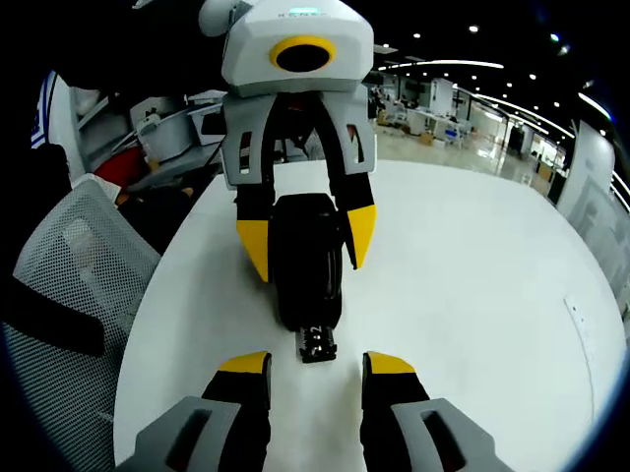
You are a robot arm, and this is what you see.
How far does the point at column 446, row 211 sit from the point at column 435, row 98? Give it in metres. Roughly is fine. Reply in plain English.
Best guess: 5.53 m.
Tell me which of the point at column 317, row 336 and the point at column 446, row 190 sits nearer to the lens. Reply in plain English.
The closer one is the point at column 317, row 336.
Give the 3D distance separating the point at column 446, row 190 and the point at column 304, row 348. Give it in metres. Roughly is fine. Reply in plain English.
The distance is about 0.37 m.
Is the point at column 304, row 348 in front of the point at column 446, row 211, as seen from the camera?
Yes.
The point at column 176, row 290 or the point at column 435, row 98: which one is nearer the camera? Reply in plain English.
Should be the point at column 176, row 290.
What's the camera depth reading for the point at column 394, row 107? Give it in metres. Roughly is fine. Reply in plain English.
3.62 m from the camera.
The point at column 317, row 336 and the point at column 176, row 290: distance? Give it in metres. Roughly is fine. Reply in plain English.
Straight line: 0.16 m.
